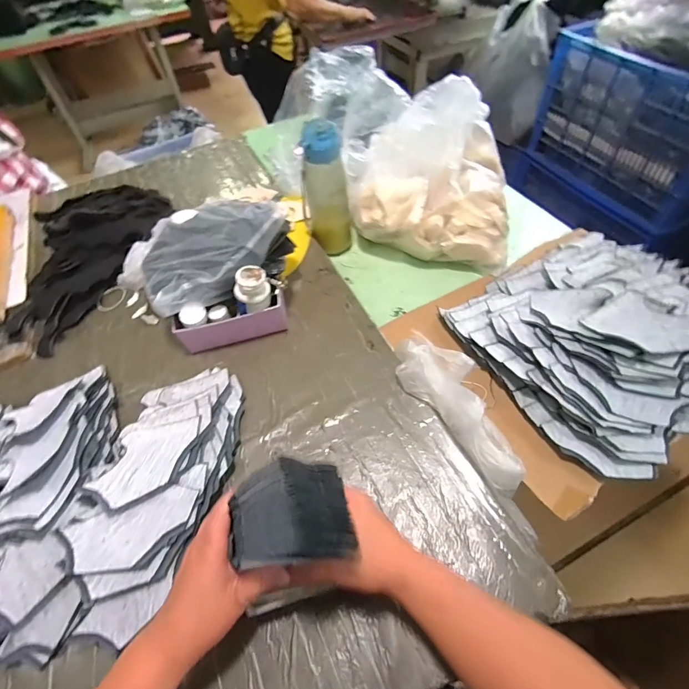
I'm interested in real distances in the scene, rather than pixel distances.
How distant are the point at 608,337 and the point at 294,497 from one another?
44.3cm

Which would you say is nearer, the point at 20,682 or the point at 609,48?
the point at 20,682

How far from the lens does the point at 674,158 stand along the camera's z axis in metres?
1.095

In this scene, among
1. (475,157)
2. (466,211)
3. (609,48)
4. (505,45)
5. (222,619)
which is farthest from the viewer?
(505,45)

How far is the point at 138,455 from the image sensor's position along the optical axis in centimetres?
47.8

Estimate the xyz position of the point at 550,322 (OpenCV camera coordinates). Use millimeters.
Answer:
(292, -32, 545)

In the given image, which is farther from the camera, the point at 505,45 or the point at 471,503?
the point at 505,45

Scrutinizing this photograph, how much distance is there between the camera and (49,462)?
464 mm

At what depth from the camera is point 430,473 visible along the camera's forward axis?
45.7 centimetres

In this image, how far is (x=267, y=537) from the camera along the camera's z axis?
327 mm

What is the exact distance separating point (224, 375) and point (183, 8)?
2576 mm

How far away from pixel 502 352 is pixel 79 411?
1.947 ft

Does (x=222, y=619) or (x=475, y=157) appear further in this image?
(x=475, y=157)

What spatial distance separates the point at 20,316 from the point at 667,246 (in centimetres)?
178.0

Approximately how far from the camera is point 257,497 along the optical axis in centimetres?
35.6

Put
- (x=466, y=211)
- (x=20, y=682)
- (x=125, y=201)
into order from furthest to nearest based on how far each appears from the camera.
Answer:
(x=125, y=201)
(x=466, y=211)
(x=20, y=682)

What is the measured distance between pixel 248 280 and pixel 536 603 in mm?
497

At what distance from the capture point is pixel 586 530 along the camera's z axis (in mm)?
1169

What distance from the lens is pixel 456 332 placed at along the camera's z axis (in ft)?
1.958

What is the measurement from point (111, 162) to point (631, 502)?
1.969 meters

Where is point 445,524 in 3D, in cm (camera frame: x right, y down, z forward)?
(11.1, 19.8, 42.1)

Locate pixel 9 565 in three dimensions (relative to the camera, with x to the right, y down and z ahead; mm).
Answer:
(-359, 237, 410)

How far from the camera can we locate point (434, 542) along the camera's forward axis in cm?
41.2
